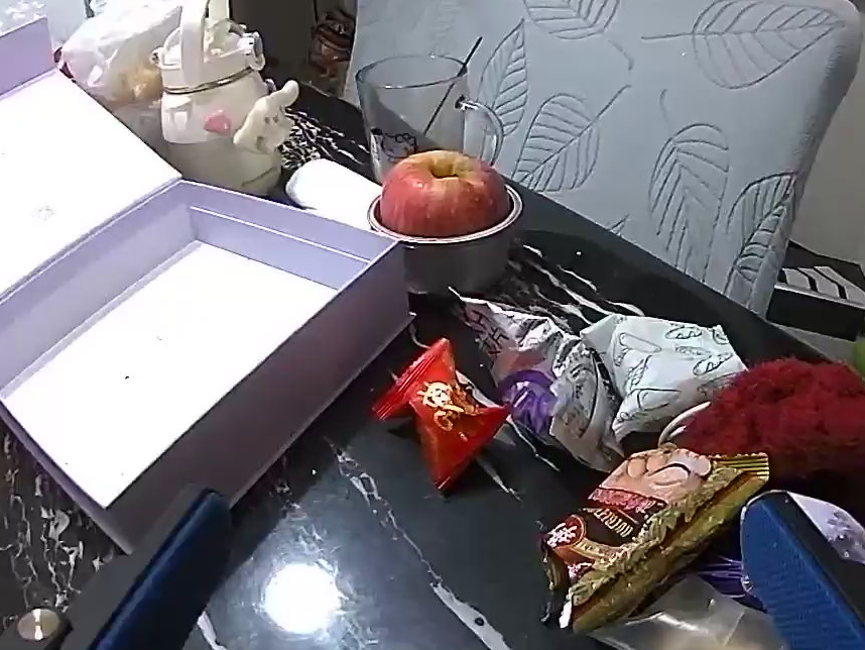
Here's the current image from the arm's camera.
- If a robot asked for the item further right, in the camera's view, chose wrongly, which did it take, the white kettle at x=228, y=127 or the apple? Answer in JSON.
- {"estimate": "the white kettle"}
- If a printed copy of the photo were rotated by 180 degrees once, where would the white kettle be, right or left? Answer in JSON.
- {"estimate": "right"}
